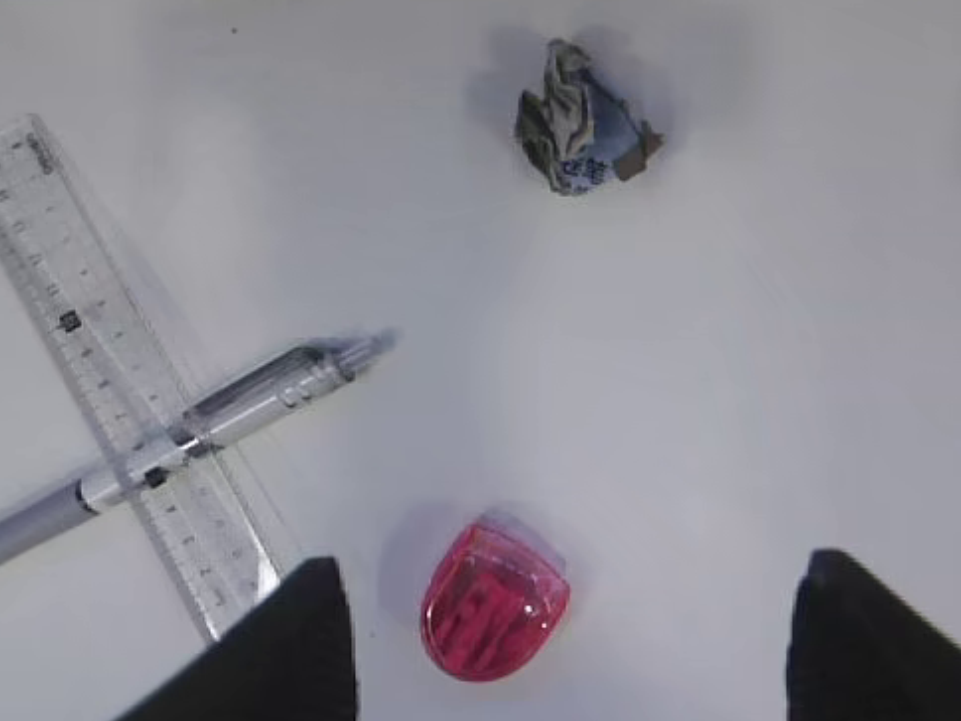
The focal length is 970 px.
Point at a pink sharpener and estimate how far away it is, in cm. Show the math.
Position in the image: (495, 624)
Endpoints: (441, 667), (538, 542)
Span in pixels = √((538 − 441)² + (667 − 542)²) = 158 px
Actual span ≈ 4.5 cm
Depth = focal length × actual span ÷ span in pixels = 970 × 4.5 ÷ 158 = 27.6 cm
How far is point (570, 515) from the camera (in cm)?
28.9
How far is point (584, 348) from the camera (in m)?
0.282
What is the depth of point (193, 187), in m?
0.278
